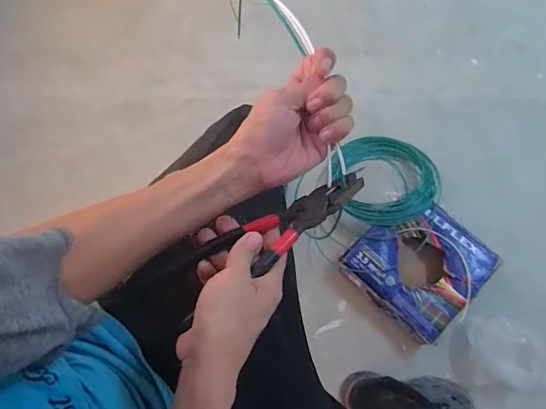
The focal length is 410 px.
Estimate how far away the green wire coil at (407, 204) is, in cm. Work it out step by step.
Edge pixels: (345, 168), (436, 168)
Actual size ~ 23.7 cm
Size in pixels = 436 - 345 = 91 px
Depth = focal length * actual size / size in pixels = 410 * 23.7 / 91 = 106.8 cm
